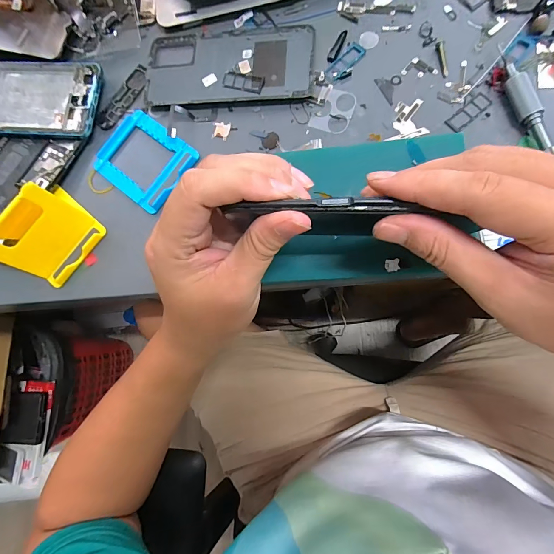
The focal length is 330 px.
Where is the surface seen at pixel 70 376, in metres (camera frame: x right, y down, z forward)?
(-0.466, 0.225, 0.742)

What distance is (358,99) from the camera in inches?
11.17

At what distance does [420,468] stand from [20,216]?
1.402 ft

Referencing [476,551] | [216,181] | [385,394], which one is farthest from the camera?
[385,394]

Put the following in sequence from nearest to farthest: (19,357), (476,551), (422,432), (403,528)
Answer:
(476,551), (403,528), (422,432), (19,357)

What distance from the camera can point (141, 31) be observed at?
32.5 cm

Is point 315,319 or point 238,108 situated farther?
point 315,319

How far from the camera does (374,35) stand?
290 millimetres

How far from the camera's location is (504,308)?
0.523 ft

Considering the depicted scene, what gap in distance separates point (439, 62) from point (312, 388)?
39.6cm

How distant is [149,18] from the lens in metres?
0.33

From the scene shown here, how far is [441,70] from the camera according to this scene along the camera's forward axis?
27.7 centimetres

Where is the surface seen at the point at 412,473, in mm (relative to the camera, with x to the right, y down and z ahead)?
(133, 192, 322)

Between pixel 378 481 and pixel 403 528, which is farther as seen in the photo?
pixel 378 481

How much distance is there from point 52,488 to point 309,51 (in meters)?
0.45

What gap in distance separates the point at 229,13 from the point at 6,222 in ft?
0.90

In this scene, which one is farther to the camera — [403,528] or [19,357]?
[19,357]

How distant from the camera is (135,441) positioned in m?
0.28

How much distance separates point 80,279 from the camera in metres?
0.30

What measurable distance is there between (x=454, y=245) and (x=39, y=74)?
40.2cm

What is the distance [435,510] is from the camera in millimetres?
283

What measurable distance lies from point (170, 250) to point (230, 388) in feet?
1.10

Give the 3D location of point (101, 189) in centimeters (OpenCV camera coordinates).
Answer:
(-16.5, -8.2, 31.0)
